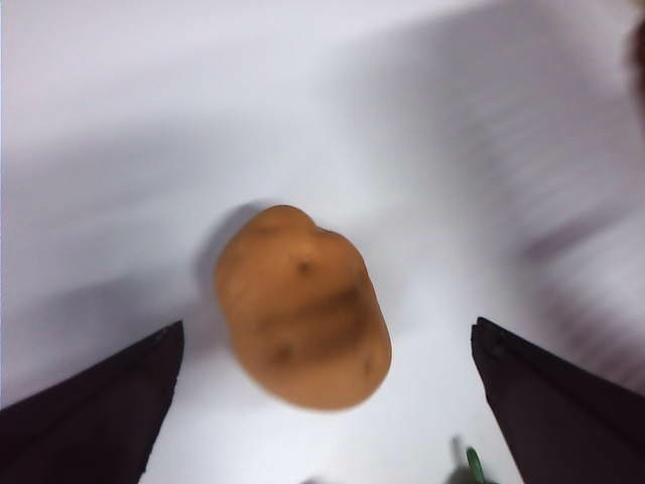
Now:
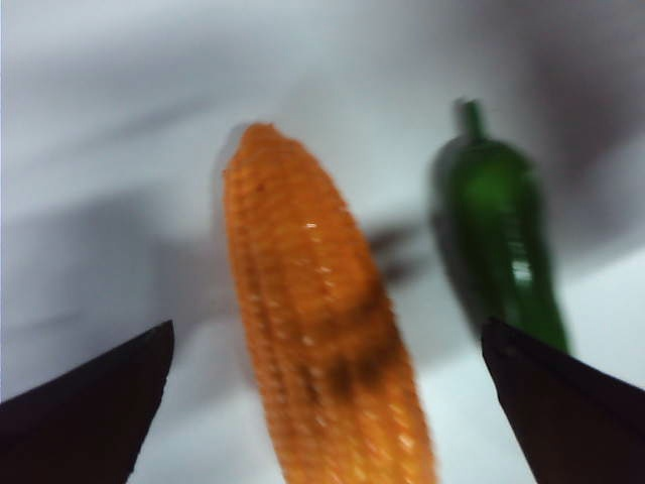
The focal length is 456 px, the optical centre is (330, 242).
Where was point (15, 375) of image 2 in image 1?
out of view
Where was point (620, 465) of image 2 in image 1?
on the gripper
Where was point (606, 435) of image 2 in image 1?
on the gripper
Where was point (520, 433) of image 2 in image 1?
on the gripper
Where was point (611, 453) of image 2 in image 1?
on the gripper
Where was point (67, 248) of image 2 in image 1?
out of view
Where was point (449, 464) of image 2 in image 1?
out of view
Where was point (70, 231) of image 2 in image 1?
out of view
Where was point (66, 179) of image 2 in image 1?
out of view
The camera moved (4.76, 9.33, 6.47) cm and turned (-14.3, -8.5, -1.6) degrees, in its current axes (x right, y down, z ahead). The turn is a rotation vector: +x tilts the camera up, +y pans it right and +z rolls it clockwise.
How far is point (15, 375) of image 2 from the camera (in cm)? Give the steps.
In image 1: out of view, so can't triangulate
Estimated depth ≈ 17.6 cm
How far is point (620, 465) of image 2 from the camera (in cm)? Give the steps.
In image 1: it moves with the camera, so can't triangulate
Estimated depth ≈ 6.3 cm
